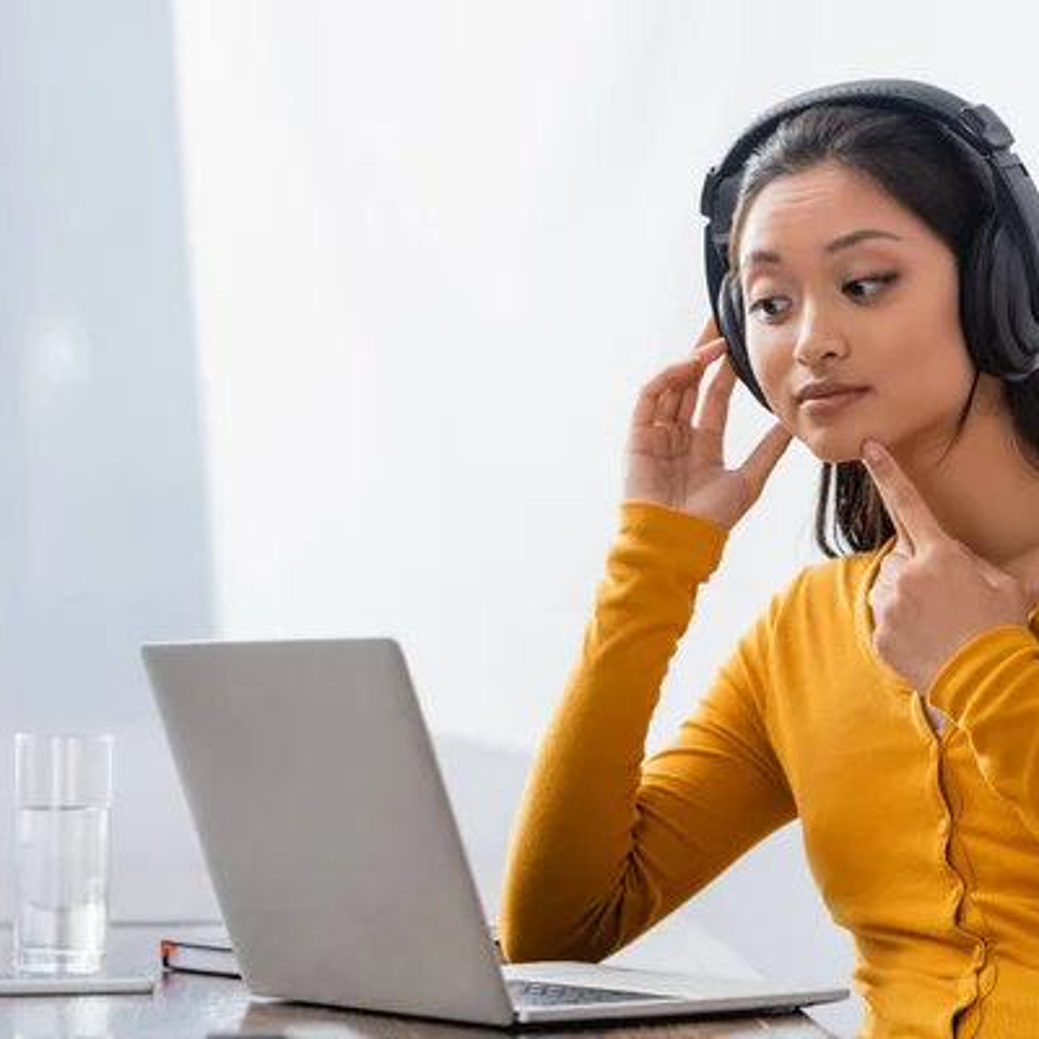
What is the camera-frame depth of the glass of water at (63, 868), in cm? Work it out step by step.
Edges: (63, 733), (63, 973)
Physical size across the view: about 15.1 cm
Apparent size = 973 - 733 = 240 px
Focal length: about 3750 px
Depth = focal length * physical size / apparent size = 3750 * 15.1 / 240 = 235.9 cm
